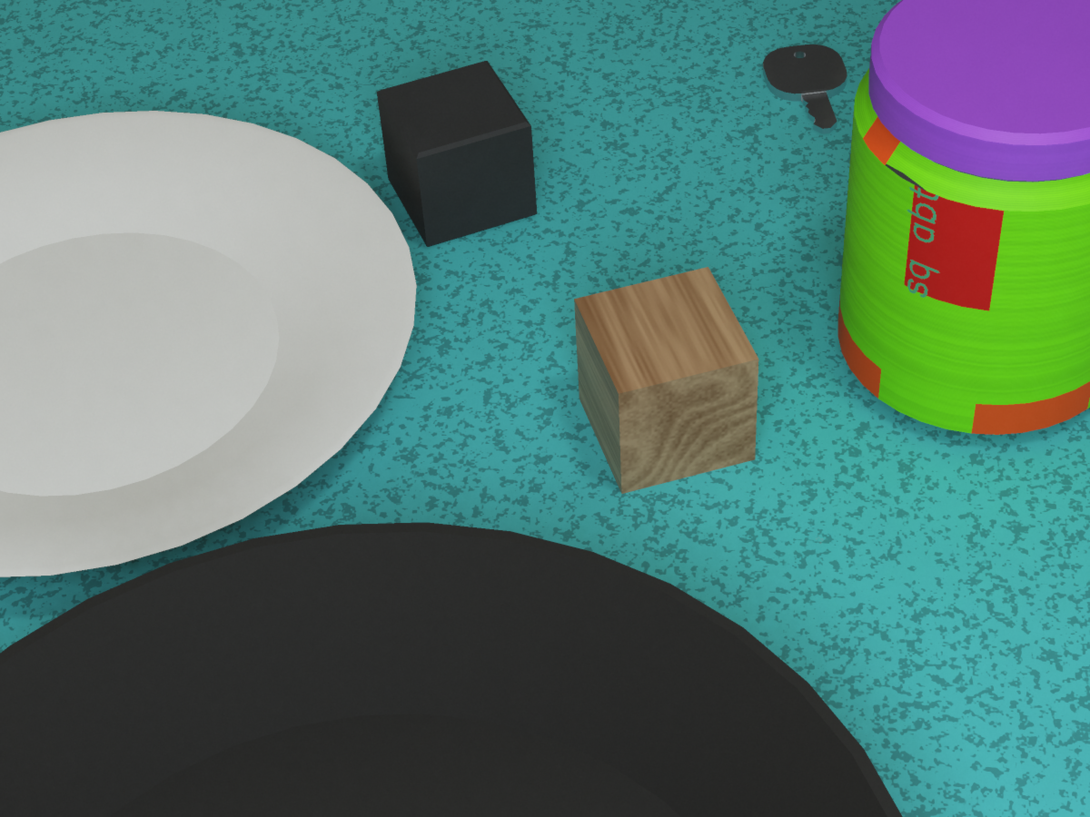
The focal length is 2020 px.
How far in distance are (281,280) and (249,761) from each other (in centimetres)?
17.3

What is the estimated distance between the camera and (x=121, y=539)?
52.8cm

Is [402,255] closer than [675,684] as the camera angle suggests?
No

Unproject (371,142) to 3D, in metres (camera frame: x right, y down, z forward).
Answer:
(-0.057, -0.088, 0.668)

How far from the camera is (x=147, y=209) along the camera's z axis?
0.638 meters

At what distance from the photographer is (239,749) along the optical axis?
1.624 ft

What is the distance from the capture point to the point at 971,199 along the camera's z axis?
500mm

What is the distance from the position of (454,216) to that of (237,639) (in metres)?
0.183

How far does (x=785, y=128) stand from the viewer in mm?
663

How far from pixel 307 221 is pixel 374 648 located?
0.571 ft

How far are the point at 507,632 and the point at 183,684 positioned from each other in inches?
3.12

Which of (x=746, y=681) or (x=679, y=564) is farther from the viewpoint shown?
(x=679, y=564)

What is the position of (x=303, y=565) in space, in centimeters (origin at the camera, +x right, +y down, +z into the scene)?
(-5.8, 3.8, 48.9)

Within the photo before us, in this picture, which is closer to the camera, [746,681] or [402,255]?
[746,681]

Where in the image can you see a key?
(807, 80)

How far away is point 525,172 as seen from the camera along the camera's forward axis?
2.044 ft

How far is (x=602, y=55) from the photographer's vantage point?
696mm

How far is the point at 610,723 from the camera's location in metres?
0.484
